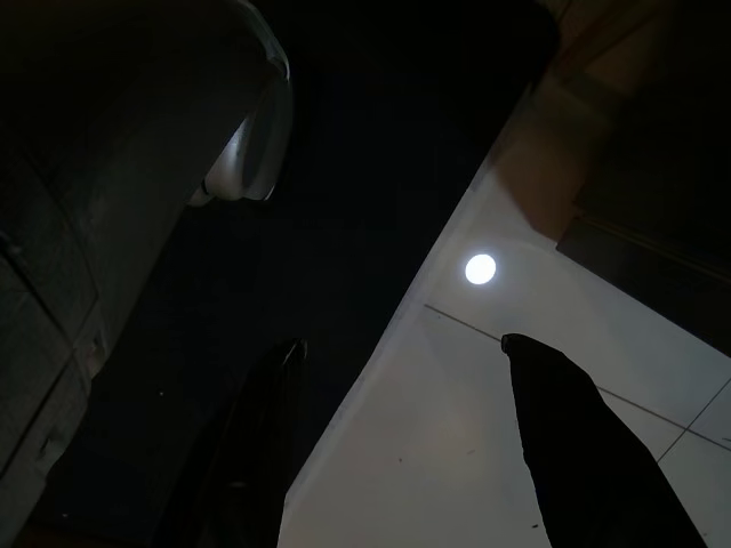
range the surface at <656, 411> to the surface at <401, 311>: 18.5 in.
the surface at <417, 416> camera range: 28.6 in.
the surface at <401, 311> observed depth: 26.5 in.
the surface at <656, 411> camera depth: 29.9 in.
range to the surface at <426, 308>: 26.6 in.
